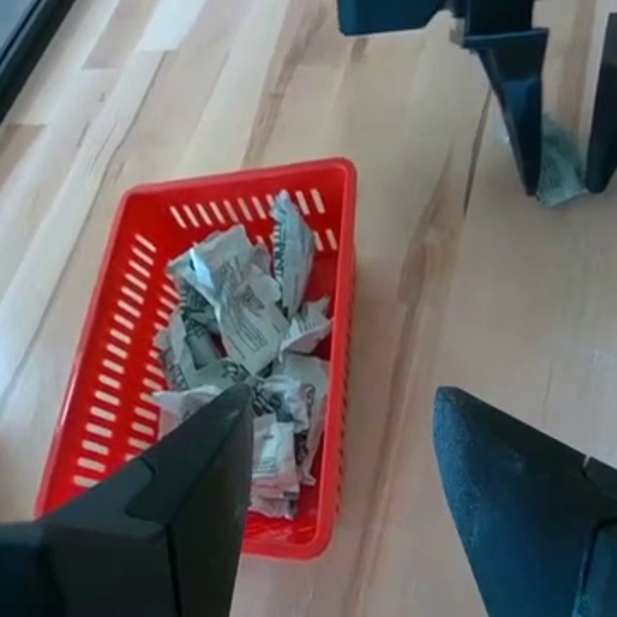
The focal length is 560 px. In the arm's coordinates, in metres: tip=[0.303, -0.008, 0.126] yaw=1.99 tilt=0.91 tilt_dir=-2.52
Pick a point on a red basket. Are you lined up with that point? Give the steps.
Red basket: pixel (173, 213)
Going straight down, the gripper lands at: (405, 523)
Error right in the image ~ -0.090 m
Error up in the image ~ 0.137 m
Image right, in the arm's axes = (cos(yaw), sin(yaw)) = (cos(1.99), sin(1.99)) = (-0.407, 0.913)
Image up, in the arm's axes = (-sin(yaw), cos(yaw)) = (-0.913, -0.407)
Move = error right * image right + error up * image up = -0.090 * (-0.407, 0.913) + 0.137 * (-0.913, -0.407) = (-0.088, -0.138) m
Goal = tip + move = (0.303, -0.008) + (-0.088, -0.138) = (0.215, -0.146) m
Length of the move = sqrt((-0.088)**2 + (-0.138)**2) = 0.164 m
Lined up (within 0.02 m)? 0.164 >= 0.02, so no
